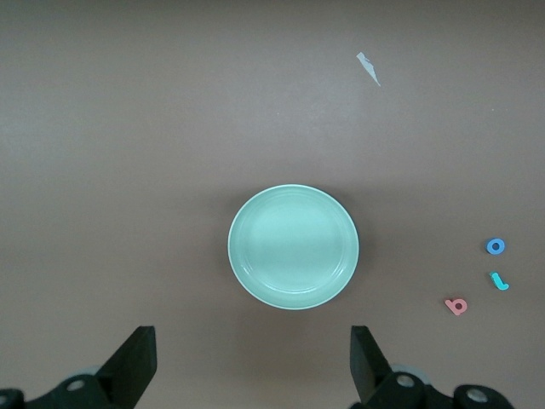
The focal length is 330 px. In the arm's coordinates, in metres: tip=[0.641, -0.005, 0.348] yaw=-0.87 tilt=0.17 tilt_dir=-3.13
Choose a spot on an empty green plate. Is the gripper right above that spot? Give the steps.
Empty green plate: at (293, 247)
Where the gripper would land: (292, 199)
Gap right in the picture ~ 0.001 m
Gap up in the picture ~ -0.078 m
Picture right, in the arm's axes = (cos(yaw), sin(yaw)) = (cos(-0.87), sin(-0.87)) = (0.645, -0.764)
Picture up, in the arm's axes = (-sin(yaw), cos(yaw)) = (0.764, 0.645)
Move = gap right * picture right + gap up * picture up = 0.001 * (0.645, -0.764) + (-0.078) * (0.764, 0.645) = (-0.059, -0.051) m
Target = tip + move = (0.641, -0.005) + (-0.059, -0.051) = (0.582, -0.056) m
Distance to move = sqrt((-0.059)**2 + (-0.051)**2) = 0.078 m
Lined up (within 0.02 m)? 0.078 >= 0.02, so no
